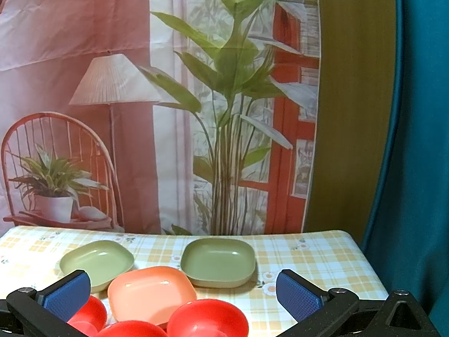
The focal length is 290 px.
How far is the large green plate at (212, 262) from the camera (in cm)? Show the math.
Physical span ≈ 15.1 cm
Edges: (180, 262), (255, 262)
Span in the image = 255 − 180 = 75 px
Depth = focal length × physical span ÷ span in the image = 290 × 15.1 ÷ 75 = 58.4 cm
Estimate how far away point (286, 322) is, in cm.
44.1
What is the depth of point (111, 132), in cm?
69.8
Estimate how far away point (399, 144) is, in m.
0.565
